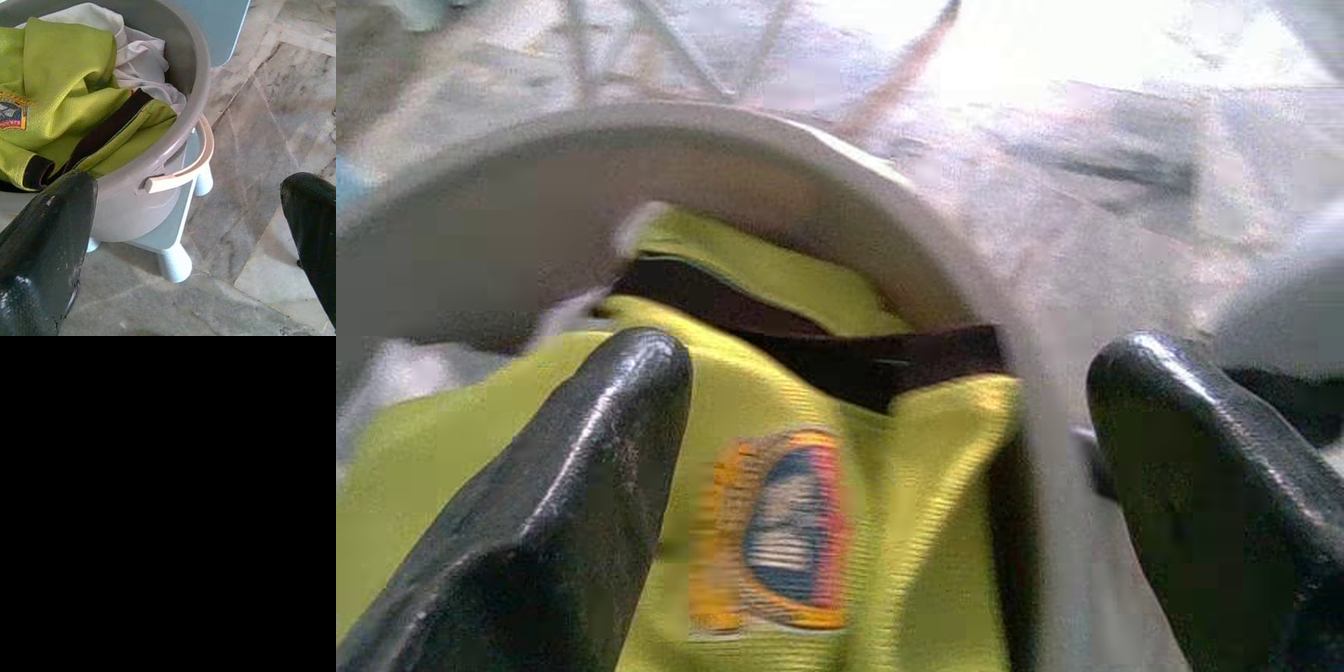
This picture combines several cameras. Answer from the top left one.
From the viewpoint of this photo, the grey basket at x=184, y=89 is 36.3 cm away.
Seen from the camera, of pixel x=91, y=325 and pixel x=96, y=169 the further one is pixel x=91, y=325.
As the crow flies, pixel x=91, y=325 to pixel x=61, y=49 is 67.5 cm.
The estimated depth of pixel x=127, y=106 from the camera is 29.3 cm.
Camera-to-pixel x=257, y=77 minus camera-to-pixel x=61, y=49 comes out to 76.2 cm.
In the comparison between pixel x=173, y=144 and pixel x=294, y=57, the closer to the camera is pixel x=173, y=144.
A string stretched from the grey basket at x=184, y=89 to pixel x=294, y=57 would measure 91.7 cm.
